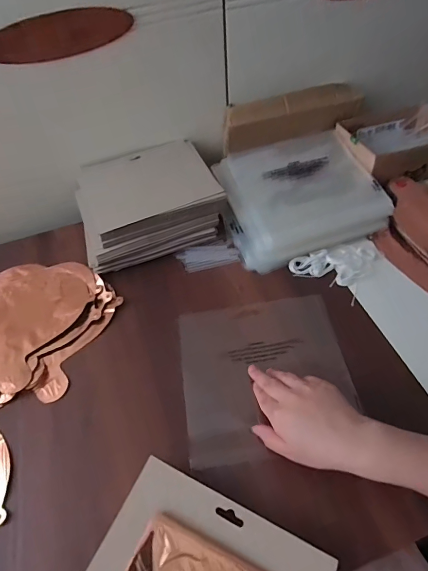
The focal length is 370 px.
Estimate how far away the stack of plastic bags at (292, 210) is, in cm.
59.4
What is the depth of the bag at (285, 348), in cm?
45.0
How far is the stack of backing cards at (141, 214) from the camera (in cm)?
58.8
